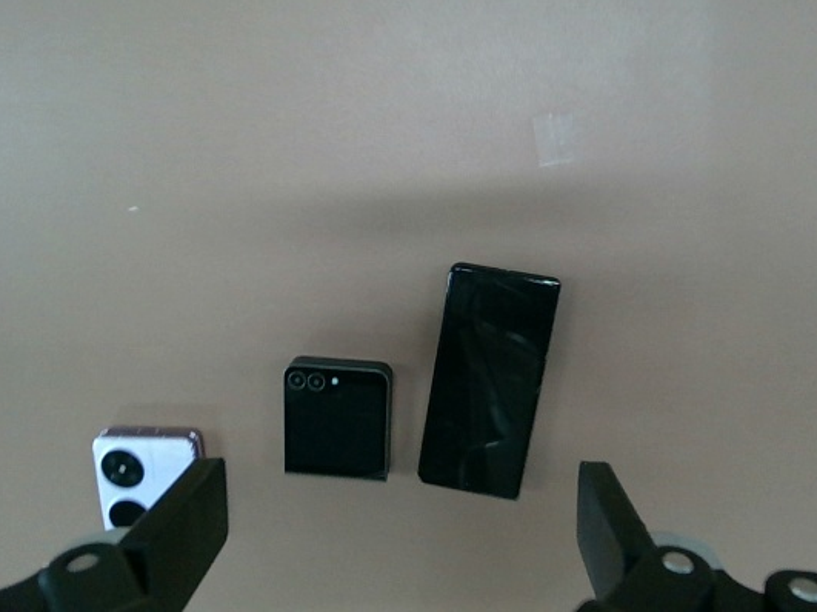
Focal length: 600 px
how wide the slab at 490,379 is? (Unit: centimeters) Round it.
about 7cm
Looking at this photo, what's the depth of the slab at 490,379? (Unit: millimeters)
about 391mm
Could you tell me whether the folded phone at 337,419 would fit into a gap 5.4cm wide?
no
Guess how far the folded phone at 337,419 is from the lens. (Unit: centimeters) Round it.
about 40cm
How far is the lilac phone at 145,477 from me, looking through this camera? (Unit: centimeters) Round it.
about 42cm
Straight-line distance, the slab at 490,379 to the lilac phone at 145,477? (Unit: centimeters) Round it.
about 26cm
